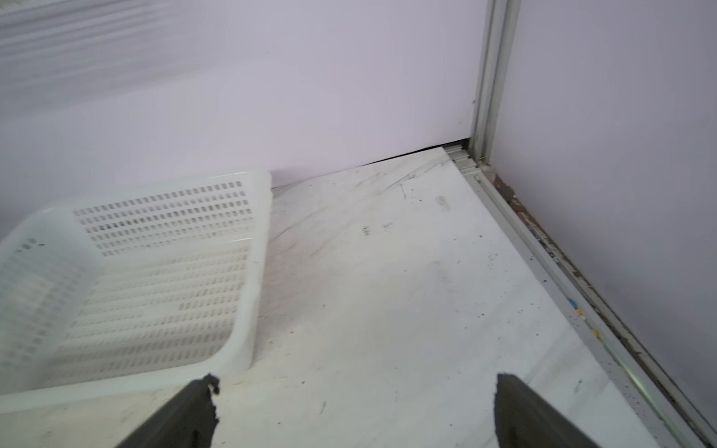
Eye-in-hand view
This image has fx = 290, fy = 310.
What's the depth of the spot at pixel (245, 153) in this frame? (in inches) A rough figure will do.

19

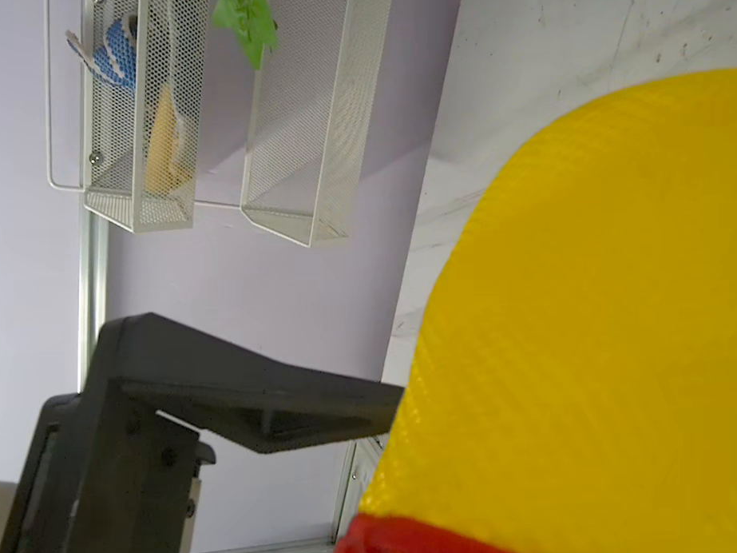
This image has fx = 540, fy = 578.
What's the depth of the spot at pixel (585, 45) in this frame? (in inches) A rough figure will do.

20

